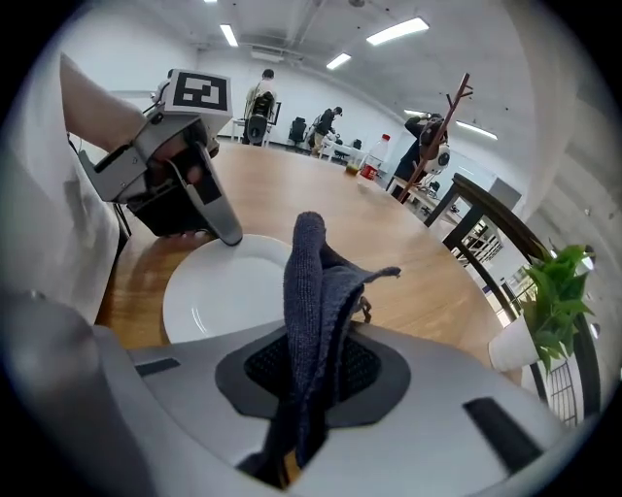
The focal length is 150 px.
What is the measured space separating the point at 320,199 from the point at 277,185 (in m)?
0.10

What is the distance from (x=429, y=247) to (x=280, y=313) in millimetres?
424

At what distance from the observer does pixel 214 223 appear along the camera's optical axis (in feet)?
0.41

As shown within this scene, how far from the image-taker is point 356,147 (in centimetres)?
479.4

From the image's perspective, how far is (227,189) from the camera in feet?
0.82

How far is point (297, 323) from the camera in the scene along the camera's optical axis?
0.233 feet

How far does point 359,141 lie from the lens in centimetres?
462.4

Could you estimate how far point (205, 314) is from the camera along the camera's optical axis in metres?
0.10

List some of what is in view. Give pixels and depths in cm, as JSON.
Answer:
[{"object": "cloth", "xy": [314, 281], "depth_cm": 8.1}]

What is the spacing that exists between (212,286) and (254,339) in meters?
0.09

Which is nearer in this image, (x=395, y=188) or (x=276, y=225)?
(x=276, y=225)

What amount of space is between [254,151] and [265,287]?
0.56 metres

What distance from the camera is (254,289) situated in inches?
5.38

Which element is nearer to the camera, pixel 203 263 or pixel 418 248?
pixel 203 263

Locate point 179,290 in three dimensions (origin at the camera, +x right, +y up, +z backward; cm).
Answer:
(-12.2, -3.9, -10.3)

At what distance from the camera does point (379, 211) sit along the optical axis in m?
0.41

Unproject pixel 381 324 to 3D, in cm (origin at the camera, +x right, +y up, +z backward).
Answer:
(7.7, -9.0, -15.0)
